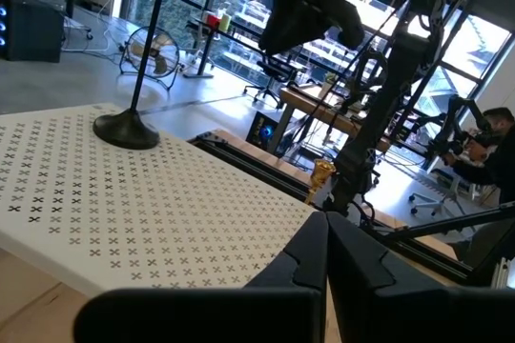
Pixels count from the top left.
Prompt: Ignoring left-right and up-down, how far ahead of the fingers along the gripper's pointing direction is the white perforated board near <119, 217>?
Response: 12.4cm.

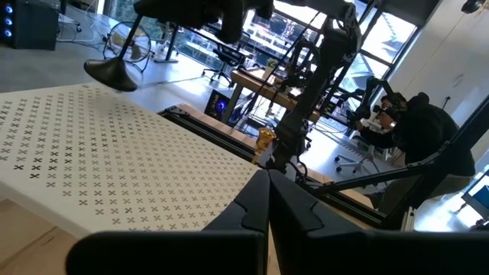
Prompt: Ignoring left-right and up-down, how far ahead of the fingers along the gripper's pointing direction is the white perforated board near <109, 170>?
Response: 13.3cm.

